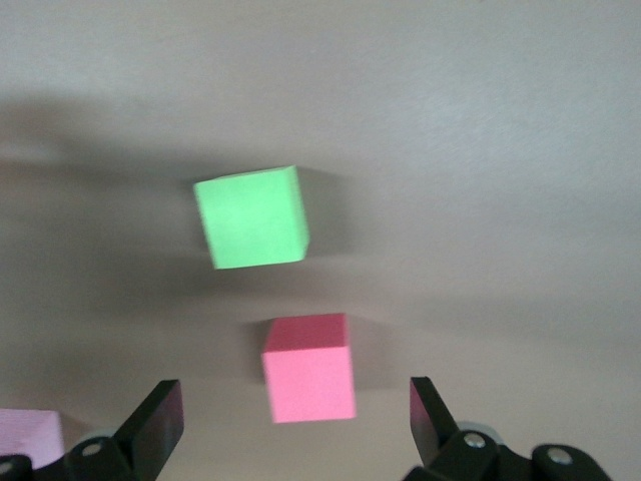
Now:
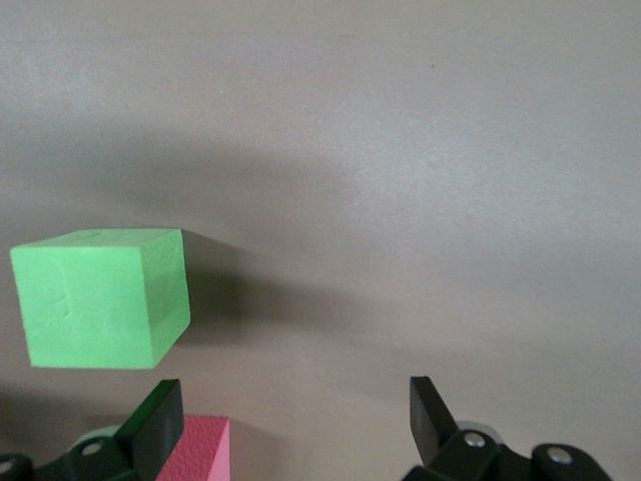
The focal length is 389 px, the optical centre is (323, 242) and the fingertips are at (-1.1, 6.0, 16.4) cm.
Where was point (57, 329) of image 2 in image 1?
[230, 239]
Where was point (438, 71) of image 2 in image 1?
[486, 4]
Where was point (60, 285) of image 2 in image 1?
[230, 206]
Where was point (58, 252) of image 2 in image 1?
[226, 181]
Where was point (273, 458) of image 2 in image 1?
[384, 342]
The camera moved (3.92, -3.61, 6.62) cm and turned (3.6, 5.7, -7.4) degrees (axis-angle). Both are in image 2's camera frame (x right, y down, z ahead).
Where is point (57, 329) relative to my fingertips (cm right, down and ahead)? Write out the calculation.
In image 1: (230, 239)
Lens distortion: small
Corrected for the turn = (230, 239) rotated by (-3.6, -5.7, 7.4) degrees = (188, 249)
Parallax in x = 188 - 57 = 131 px
Pixels from centre = 188 - 323 = -135 px
Depth = (focal length · move right - pixels from centre · move ahead) / parallax = (389 · 3.92 - (-135) · 6.62) / 131 = (1524.88 - (-893.7)) / 131 = 2418.58 / 131 = 18.5 cm
Right of the camera = (x - centre x) · depth / focal length = (57 - 323) · 18.5 / 389 = -12.7 cm
Down from the camera = (y - centre y) · depth / focal length = (329 - 242) · 18.5 / 389 = 4.1 cm
From the fingertips = (right, down, depth) - fingertips = (-12.7, 4.1, 18.5) - (-1.1, 6.0, 16.4) = (-11.6, -1.9, 2.1) cm
Between the fingers? no
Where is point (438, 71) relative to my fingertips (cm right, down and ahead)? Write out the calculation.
In image 1: (486, 4)
Lens distortion: small, but the point shifts too little to triangulate reliably
Depth ≈ 21.7 cm
Right of the camera = (x - centre x) · depth / focal length = (438 - 323) · 21.7 / 389 = 6.4 cm
Down from the camera = (y - centre y) · depth / focal length = (71 - 242) · 21.7 / 389 = -9.5 cm
From the fingertips = (right, down, depth) - fingertips = (6.4, -9.5, 21.7) - (-1.1, 6.0, 16.4) = (7.5, -15.5, 5.3) cm
Between the fingers? no
